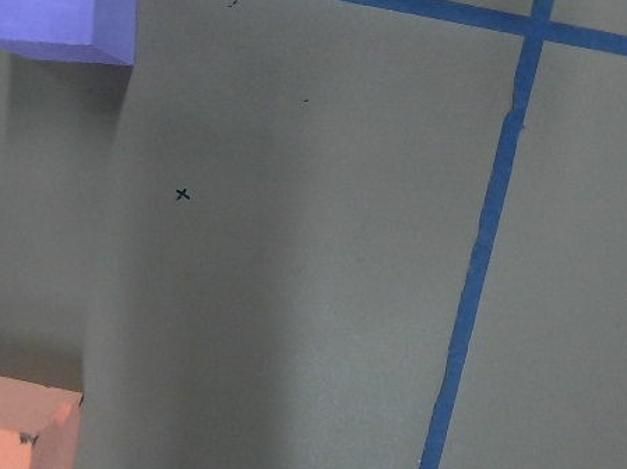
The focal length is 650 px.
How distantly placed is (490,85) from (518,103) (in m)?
0.017

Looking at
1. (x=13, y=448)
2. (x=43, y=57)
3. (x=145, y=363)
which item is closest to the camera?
(x=13, y=448)

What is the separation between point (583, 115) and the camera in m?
0.341

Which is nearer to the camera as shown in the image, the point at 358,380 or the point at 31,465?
the point at 31,465

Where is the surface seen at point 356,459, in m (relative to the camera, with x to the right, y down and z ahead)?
(0.024, 0.126, 0.364)

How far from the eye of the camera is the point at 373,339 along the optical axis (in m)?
0.357

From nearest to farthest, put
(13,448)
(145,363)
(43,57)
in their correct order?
(13,448), (43,57), (145,363)

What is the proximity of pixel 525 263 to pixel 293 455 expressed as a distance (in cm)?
16.6

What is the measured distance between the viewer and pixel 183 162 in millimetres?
351

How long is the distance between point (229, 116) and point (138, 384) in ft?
0.524

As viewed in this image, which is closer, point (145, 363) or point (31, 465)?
point (31, 465)

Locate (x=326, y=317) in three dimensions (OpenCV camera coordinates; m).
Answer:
(0.007, 0.046, 0.357)

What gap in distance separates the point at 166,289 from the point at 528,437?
0.215 m

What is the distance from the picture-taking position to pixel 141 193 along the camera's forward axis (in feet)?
1.162

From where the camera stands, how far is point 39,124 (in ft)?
1.157

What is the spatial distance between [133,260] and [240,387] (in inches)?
3.67

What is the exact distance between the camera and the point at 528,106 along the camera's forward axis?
0.342 meters

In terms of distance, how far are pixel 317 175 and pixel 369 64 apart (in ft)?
0.212

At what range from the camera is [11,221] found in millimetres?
359

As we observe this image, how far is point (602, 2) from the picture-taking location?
0.335 meters

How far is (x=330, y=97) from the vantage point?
345mm

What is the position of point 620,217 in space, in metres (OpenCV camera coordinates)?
(0.161, -0.009, 0.346)
